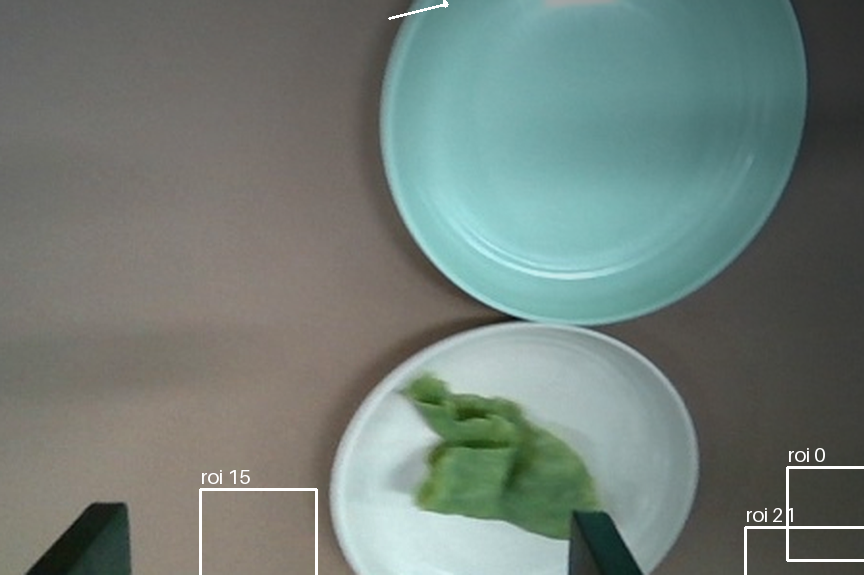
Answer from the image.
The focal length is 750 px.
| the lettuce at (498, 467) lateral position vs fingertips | right by 6 centimeters |
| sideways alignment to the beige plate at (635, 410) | right by 14 centimeters |
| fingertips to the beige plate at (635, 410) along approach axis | 24 centimeters |
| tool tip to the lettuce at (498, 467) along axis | 22 centimeters |
